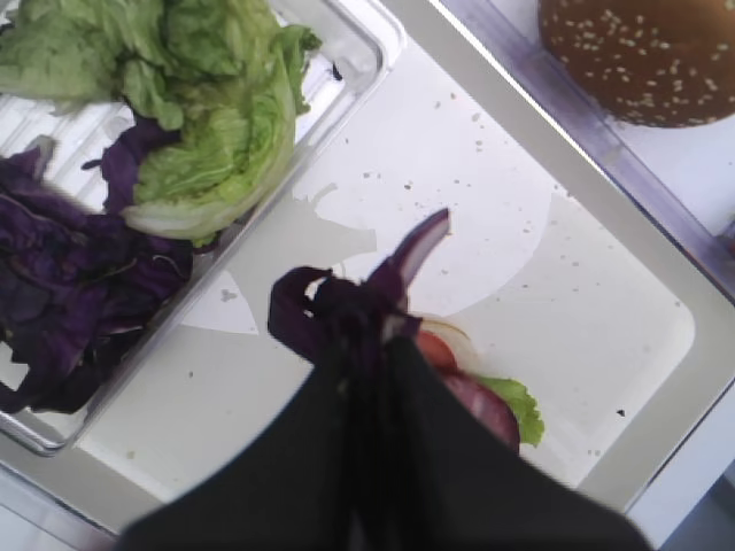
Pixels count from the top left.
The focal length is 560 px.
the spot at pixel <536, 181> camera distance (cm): 27.0
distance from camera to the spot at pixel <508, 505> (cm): 6.0
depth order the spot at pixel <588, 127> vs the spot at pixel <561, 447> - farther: spot at pixel <561, 447>
